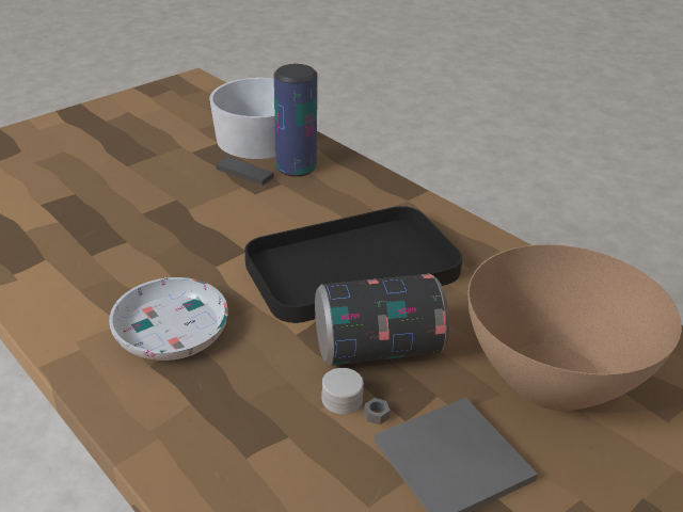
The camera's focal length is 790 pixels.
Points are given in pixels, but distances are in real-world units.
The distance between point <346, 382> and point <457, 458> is 11 centimeters.
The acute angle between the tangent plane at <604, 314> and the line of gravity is 30°.
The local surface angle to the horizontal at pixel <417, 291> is 14°.
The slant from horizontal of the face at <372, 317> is 45°.
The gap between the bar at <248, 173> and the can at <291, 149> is 1 centimeter.
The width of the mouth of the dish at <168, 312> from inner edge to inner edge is 11 centimeters.
